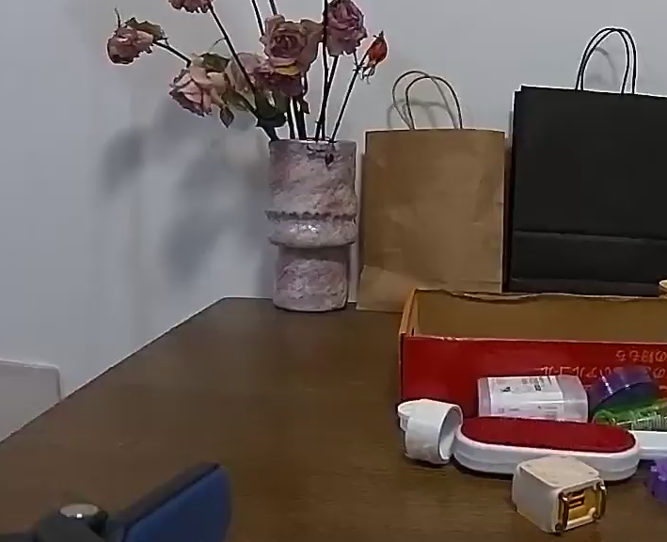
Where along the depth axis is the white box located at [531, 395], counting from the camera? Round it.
51 cm.

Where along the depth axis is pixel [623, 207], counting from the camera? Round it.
89 cm.

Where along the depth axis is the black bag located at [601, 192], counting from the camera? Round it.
89 cm.

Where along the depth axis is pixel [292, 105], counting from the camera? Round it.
95 cm.

